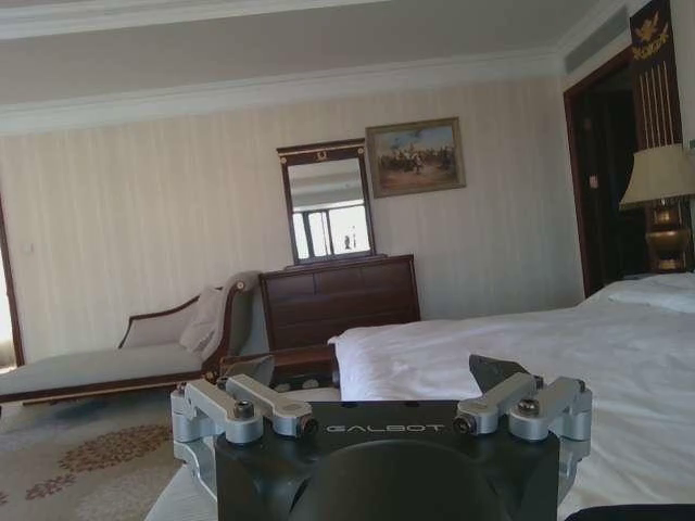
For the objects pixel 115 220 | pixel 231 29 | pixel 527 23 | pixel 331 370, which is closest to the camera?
pixel 331 370

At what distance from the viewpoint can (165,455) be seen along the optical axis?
2.215 m

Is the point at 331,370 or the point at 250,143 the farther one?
the point at 250,143

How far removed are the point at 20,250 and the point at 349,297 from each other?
2.782 meters

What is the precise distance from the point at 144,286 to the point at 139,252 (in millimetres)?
286

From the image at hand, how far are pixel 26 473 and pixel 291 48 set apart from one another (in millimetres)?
3094

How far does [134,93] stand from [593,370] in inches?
150.04

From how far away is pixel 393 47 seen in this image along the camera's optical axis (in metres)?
3.325

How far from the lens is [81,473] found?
212.7 centimetres

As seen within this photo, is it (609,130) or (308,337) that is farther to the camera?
(609,130)

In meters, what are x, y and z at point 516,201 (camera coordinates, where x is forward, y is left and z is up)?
(3.741, -1.455, 0.558)

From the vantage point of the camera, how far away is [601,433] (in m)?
0.625

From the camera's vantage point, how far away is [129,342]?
136.43 inches

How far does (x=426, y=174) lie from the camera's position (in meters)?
3.687

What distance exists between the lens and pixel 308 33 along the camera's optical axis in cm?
294.3

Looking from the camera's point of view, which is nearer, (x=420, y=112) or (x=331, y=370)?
(x=331, y=370)

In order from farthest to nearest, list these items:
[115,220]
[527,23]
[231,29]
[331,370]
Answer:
[115,220]
[527,23]
[231,29]
[331,370]

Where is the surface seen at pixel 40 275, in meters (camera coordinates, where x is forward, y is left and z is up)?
(3.546, 2.576, -0.085)

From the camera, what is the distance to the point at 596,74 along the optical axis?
3.219 metres

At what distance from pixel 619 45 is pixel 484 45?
0.971 metres

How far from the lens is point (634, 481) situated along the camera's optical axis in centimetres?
51.7

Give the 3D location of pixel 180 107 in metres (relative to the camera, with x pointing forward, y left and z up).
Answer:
(3.577, 1.415, 1.317)

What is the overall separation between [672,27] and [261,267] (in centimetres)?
322.1
